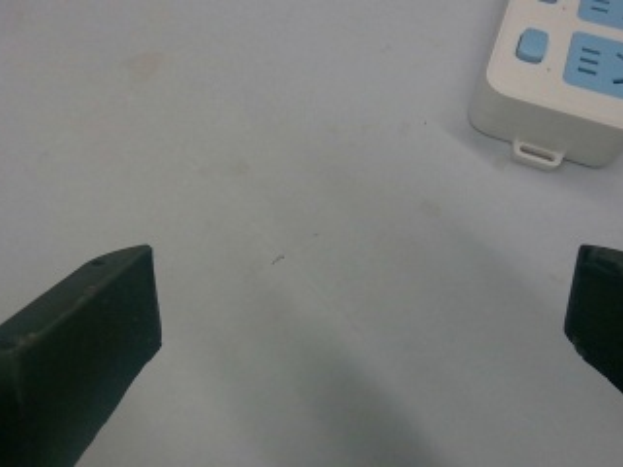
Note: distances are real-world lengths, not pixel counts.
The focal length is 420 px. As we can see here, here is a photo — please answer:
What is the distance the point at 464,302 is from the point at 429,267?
19 mm

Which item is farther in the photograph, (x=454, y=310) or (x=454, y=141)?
(x=454, y=141)

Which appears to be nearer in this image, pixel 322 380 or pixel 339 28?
pixel 322 380

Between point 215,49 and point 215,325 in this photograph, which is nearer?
point 215,325

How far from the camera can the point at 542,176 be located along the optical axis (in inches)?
7.47

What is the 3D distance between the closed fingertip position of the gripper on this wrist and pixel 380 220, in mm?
74

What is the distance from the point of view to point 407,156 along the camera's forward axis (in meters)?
0.197

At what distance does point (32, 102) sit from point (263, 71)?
0.119 m

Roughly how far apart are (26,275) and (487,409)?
19.0cm

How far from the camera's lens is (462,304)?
16.6cm

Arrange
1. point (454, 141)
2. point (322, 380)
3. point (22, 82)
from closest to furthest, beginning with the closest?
point (322, 380), point (454, 141), point (22, 82)

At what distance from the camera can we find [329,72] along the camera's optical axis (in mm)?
221

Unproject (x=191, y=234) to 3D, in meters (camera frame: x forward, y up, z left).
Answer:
(0.184, 0.000, 0.051)

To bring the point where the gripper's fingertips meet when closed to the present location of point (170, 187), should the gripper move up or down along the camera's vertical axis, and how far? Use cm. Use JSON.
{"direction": "up", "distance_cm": 2.7}

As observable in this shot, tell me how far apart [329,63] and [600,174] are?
0.143m

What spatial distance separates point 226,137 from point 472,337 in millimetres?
141

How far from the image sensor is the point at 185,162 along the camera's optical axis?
0.200 meters

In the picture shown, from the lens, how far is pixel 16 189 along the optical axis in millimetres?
197

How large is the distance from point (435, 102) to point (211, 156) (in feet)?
0.373

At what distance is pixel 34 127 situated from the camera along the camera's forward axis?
21.2 cm

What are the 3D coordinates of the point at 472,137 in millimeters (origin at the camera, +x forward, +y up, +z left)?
(200, 46, -77)

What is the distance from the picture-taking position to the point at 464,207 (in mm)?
184

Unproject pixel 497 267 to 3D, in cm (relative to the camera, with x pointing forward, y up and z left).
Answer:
(17.2, -1.4, -7.7)

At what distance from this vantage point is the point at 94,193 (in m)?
0.194

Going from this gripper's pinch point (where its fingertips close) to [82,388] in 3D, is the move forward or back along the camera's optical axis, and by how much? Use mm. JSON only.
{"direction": "back", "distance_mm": 43}

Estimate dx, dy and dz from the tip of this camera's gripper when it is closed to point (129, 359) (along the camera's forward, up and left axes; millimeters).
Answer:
(-31, -17, 47)

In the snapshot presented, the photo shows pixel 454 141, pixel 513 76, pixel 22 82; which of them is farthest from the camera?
pixel 22 82
